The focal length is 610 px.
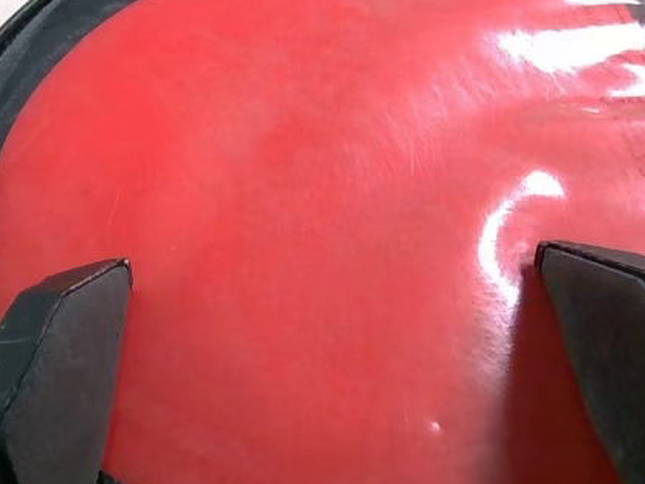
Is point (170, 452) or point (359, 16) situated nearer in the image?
point (170, 452)

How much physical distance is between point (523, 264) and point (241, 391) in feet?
0.177

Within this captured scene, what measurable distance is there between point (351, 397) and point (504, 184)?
0.167ft

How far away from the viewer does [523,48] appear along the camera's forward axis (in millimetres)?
135

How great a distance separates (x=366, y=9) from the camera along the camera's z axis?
0.140 metres

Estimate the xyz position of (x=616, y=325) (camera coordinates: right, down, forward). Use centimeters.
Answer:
(3.9, 1.1, 8.5)

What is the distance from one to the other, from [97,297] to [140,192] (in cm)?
3.3

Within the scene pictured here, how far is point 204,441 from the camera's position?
93 millimetres

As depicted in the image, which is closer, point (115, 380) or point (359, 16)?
point (115, 380)

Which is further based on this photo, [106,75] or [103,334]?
[106,75]

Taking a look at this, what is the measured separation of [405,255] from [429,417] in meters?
0.028

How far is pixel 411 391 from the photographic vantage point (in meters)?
0.099

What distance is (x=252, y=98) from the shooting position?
126 mm

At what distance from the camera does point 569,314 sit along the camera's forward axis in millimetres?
98

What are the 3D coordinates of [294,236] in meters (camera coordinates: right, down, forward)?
(-0.005, -0.001, 0.111)

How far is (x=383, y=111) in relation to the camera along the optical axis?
0.411ft

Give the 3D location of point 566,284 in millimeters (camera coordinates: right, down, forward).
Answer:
(38, 7, 99)

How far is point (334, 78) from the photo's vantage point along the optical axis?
0.424ft

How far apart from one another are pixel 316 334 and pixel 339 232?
0.020 metres

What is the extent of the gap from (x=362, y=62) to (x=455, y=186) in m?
0.036

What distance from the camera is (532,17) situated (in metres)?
0.139
